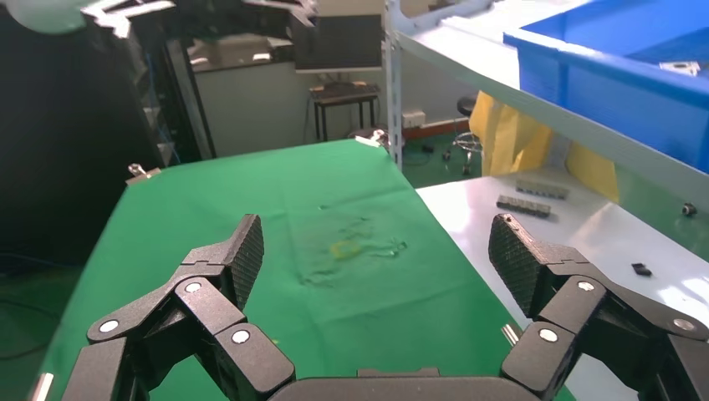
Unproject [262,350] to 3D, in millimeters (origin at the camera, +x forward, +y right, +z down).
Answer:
(79, -20, 32)

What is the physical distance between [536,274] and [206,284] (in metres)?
0.101

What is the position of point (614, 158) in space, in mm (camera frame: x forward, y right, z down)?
(285, 204, -36)

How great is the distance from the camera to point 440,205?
33.52 inches

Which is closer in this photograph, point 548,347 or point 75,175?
point 548,347

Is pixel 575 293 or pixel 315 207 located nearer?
pixel 575 293

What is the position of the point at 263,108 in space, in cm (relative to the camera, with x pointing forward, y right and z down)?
(232.9, -59.5, -61.6)

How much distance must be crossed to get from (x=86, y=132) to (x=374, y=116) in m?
1.621

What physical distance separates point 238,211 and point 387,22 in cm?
45.9

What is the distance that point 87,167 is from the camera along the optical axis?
1.602 meters

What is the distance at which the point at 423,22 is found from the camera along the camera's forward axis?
71.1 cm

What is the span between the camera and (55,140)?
151.3cm

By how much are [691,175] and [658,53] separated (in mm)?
271

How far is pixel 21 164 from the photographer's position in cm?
153.2

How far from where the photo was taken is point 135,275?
0.574 meters

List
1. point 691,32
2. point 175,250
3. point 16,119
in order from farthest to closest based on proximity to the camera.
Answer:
point 16,119
point 175,250
point 691,32

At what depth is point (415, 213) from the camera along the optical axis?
2.209 feet

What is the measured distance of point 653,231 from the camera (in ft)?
2.407

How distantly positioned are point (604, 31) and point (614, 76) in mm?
176

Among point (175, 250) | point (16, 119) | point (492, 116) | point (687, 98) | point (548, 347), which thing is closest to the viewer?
point (548, 347)

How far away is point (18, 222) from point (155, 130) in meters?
0.728

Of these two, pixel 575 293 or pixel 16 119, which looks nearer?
pixel 575 293

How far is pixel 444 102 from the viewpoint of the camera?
2.702 meters
